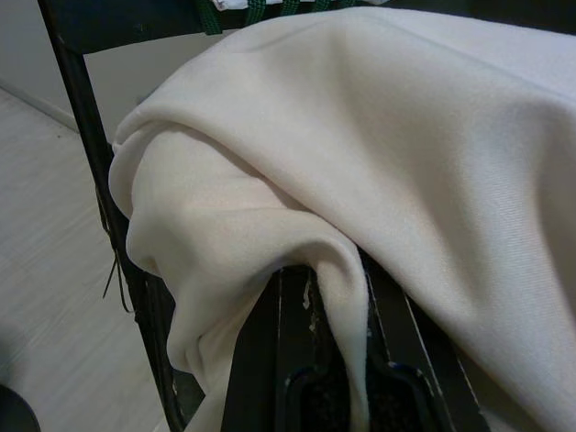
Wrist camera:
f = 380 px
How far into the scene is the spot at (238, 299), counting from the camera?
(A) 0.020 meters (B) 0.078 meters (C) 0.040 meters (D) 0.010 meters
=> B
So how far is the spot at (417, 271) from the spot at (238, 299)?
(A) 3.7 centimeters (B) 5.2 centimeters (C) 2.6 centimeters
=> A
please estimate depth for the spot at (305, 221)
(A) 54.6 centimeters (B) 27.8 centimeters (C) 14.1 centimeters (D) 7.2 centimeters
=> D
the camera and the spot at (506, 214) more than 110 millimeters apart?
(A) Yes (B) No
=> B
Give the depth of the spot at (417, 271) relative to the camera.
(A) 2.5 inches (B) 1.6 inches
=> A
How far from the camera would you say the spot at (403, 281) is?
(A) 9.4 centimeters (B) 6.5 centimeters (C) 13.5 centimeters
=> B
